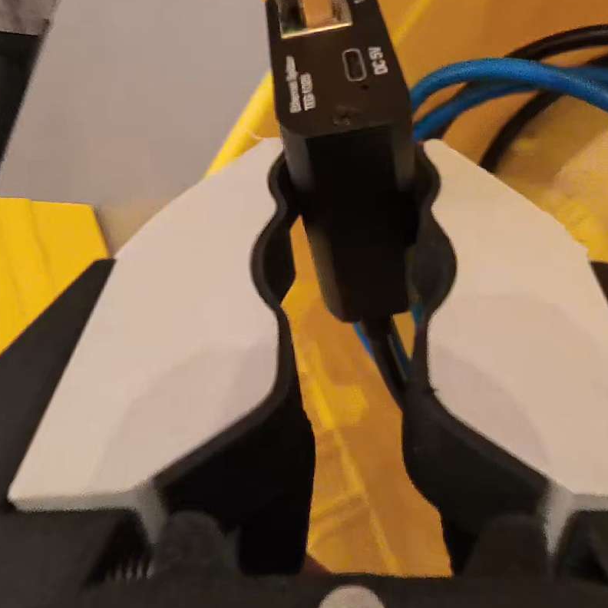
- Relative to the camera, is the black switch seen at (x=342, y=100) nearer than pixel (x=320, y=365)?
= Yes
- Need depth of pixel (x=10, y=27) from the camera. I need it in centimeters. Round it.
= 283
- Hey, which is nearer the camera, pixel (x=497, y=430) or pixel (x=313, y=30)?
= pixel (x=497, y=430)
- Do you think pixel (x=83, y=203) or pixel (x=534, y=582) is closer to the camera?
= pixel (x=534, y=582)
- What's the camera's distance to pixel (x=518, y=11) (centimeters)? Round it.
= 16
